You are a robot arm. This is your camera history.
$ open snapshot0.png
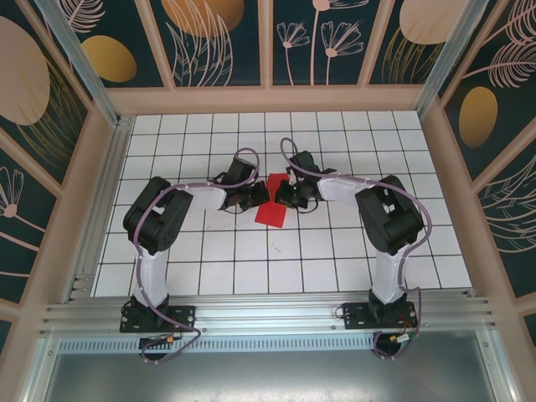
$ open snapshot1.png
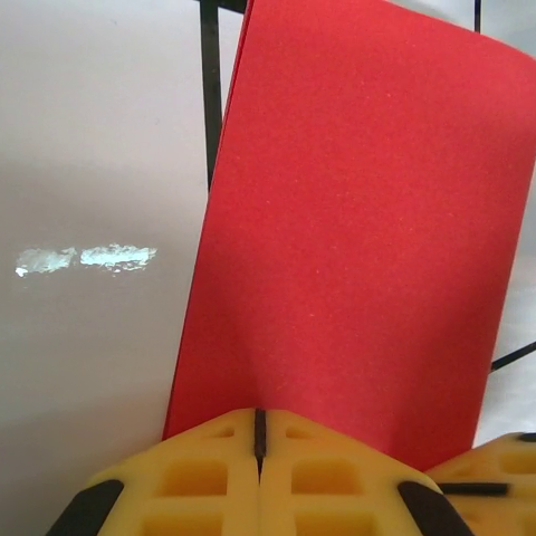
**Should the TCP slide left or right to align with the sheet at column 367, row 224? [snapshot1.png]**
Right

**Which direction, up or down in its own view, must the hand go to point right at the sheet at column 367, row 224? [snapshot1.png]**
Up

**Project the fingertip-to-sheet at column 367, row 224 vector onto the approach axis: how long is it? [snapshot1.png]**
2.7 centimetres

